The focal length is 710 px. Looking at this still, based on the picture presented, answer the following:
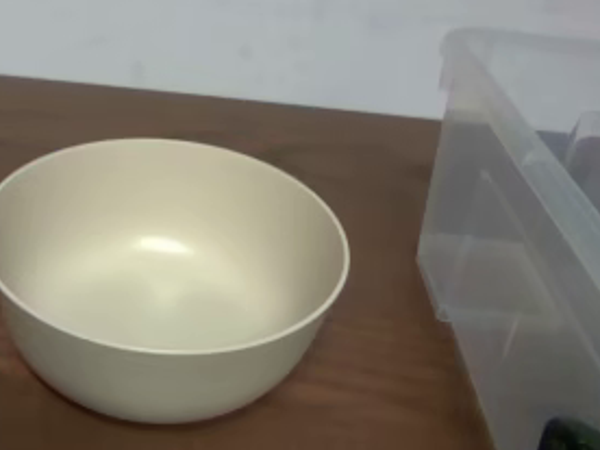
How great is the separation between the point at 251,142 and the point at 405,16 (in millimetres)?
165

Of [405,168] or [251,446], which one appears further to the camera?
[405,168]

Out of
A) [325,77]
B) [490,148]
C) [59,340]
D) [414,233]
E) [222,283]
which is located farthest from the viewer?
[325,77]

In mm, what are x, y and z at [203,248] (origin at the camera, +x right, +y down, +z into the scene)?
(-54, 13, 384)

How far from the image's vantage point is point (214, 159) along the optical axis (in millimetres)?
378

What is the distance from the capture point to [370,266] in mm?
432

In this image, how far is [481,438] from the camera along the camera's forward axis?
13.13 inches

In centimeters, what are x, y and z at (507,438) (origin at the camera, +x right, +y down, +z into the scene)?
(7.8, 8.2, 28.9)

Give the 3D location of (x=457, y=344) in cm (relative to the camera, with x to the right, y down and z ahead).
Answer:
(7.9, 6.1, 38.2)

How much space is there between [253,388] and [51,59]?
40.3cm

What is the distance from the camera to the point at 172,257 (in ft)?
1.253

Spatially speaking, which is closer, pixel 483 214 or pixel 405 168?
pixel 483 214

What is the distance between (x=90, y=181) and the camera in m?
0.359

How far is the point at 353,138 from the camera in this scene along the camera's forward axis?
583 millimetres

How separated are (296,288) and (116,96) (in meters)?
0.309

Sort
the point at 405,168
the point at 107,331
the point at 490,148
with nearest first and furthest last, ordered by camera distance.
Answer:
the point at 490,148
the point at 107,331
the point at 405,168

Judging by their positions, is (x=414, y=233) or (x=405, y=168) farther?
(x=405, y=168)

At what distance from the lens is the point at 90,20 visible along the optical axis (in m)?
0.559

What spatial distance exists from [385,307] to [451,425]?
0.082 meters

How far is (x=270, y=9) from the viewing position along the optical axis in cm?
57.1

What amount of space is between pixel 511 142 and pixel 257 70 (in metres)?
0.362

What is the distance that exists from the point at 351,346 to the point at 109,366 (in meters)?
0.148

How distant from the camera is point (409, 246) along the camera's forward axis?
18.08 inches
